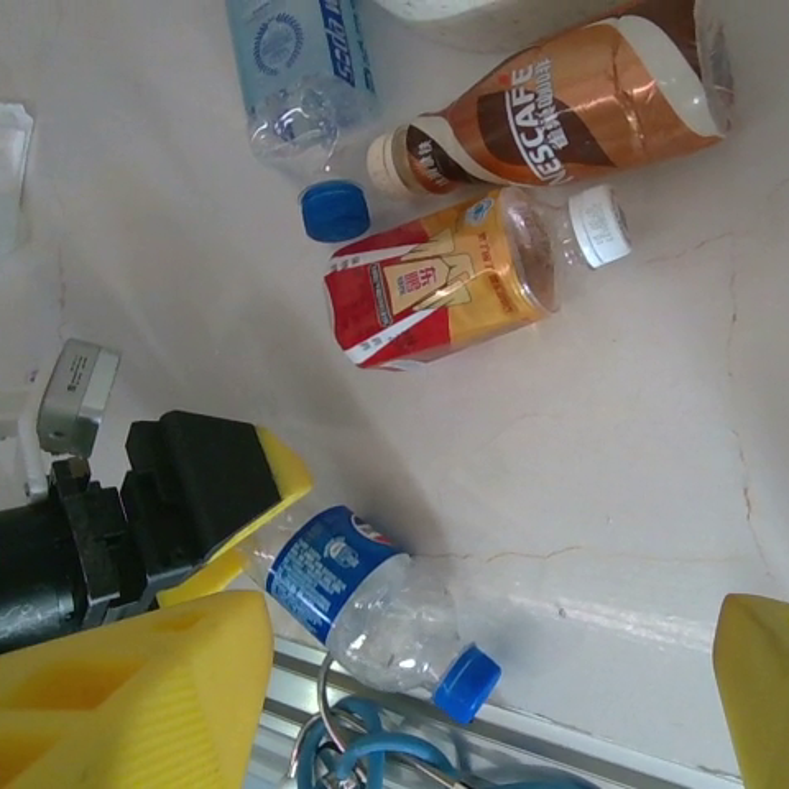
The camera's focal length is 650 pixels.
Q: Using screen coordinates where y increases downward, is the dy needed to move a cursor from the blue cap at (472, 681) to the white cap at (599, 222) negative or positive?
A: negative
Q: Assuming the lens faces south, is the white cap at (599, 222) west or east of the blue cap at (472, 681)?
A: west
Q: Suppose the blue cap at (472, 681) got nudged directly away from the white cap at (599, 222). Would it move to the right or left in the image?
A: left
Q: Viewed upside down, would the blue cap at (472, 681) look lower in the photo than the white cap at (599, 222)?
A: no
